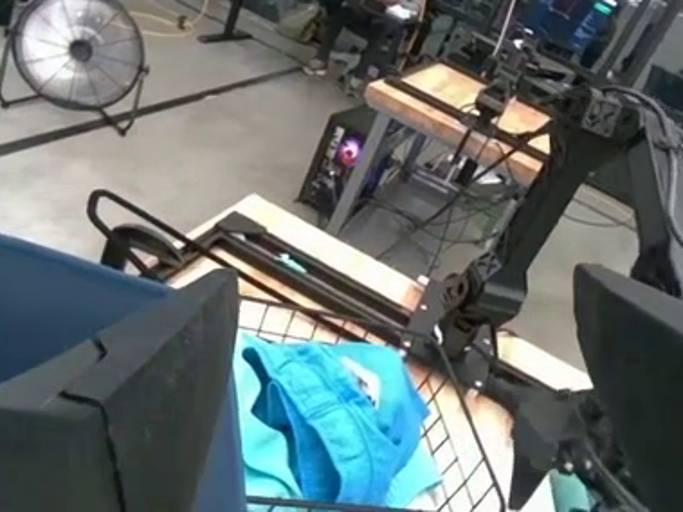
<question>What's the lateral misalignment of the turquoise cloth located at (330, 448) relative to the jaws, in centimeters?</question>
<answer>Left 3.6 cm.</answer>
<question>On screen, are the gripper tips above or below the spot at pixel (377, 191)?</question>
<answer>Below.</answer>
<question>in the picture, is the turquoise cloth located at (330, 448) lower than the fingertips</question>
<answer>Yes.</answer>
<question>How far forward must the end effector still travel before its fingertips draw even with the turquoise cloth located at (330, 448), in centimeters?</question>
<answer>27.7 cm.</answer>
